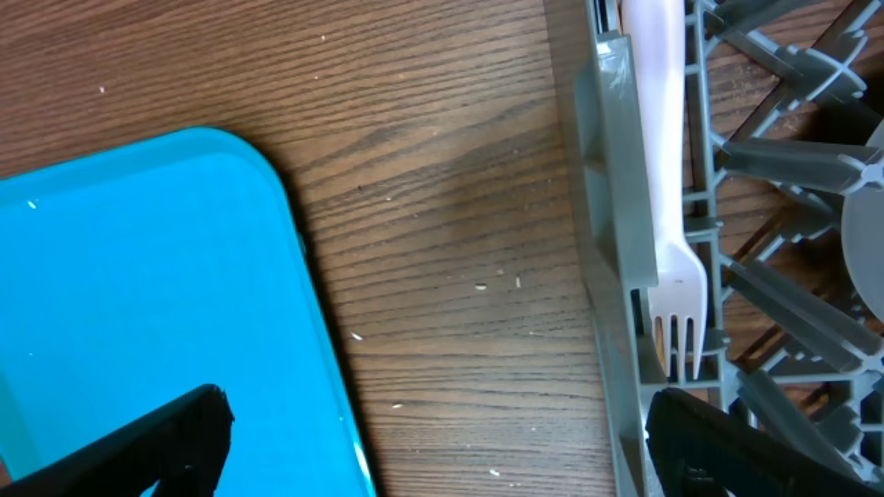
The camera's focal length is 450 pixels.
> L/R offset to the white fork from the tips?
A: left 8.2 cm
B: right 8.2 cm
B
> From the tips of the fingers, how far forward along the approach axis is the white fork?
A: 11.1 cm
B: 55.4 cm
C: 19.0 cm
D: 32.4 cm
A
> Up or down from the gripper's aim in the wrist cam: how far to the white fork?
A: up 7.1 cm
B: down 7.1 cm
A
